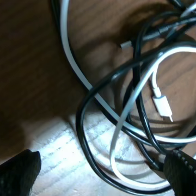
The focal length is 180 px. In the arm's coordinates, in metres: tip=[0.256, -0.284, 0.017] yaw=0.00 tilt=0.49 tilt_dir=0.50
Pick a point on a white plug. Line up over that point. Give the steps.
White plug: pixel (162, 106)
Going straight down, the gripper lands at: (88, 144)
Offset right in the image ≈ 0.061 m
Offset up in the image ≈ 0.017 m
Image right, in the arm's axes = (cos(yaw), sin(yaw)) = (cos(0.00), sin(0.00)) = (1.000, 0.000)
Image up, in the arm's axes = (-sin(yaw), cos(yaw)) = (0.000, 1.000)
Move = offset right × image right + offset up × image up = 0.061 × (1.000, 0.000) + 0.017 × (0.000, 1.000) = (0.061, 0.017) m
Goal = tip + move = (0.256, -0.284) + (0.061, 0.017) = (0.317, -0.267) m
Length of the move = √(0.061² + 0.017²) = 0.063 m
Lined up before the move (within 0.02 m)? 0.063 ≥ 0.02, so no
